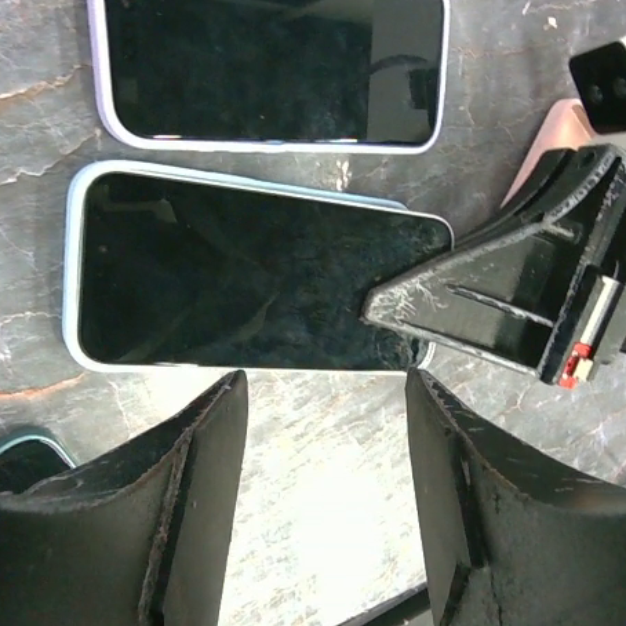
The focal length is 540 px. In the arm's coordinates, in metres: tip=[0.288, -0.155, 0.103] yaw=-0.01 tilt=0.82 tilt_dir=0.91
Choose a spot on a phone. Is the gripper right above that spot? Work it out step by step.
Phone: pixel (243, 270)
Going straight down, the gripper lands at: (221, 321)
Error right in the image: about 0.010 m
Error up in the image: about 0.019 m
Image right, in the arm's axes = (cos(yaw), sin(yaw)) = (cos(-0.01), sin(-0.01)) = (1.000, -0.010)
Image up, in the arm's axes = (-sin(yaw), cos(yaw)) = (0.010, 1.000)
Move = error right * image right + error up * image up = 0.010 * (1.000, -0.010) + 0.019 * (0.010, 1.000) = (0.010, 0.019) m
New position = tip + move = (0.288, -0.155) + (0.010, 0.019) = (0.298, -0.136) m
Length of the move = sqrt(0.010^2 + 0.019^2) = 0.021 m
Lined up (within 0.02 m)? 0.021 >= 0.02, so no
